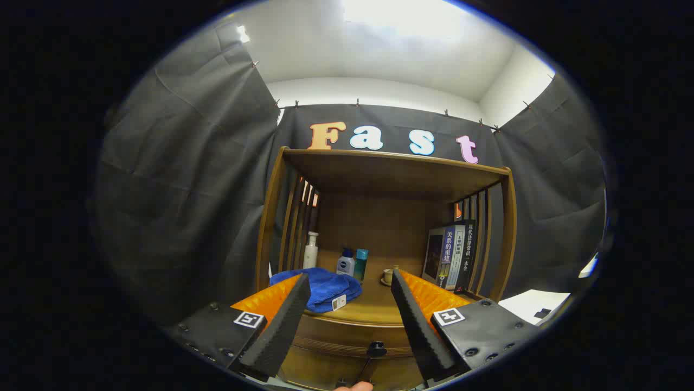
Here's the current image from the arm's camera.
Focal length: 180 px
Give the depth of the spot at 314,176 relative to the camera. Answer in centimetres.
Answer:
Depth: 58.3 cm.
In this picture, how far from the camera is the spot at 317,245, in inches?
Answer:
Looks like 28.8 in.
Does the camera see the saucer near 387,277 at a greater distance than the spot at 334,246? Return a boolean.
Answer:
false
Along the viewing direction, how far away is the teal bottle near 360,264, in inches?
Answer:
The camera is 23.6 in from the teal bottle near 360,264.
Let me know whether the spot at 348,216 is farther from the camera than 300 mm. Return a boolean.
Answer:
true
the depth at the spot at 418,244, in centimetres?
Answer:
The spot at 418,244 sits about 68.6 cm away.
